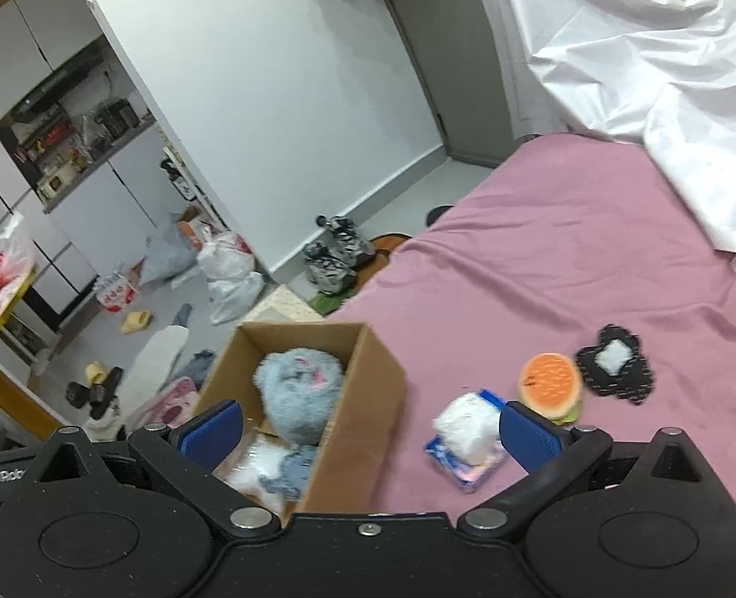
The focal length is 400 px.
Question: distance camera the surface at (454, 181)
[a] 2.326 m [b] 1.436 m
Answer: [b]

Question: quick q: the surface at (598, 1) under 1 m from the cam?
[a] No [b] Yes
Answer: [b]

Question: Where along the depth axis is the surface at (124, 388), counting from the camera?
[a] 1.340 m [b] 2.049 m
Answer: [a]

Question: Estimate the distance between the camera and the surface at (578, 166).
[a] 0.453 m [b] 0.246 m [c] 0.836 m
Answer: [a]

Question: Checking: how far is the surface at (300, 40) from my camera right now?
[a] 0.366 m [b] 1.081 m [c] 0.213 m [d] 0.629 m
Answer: [b]

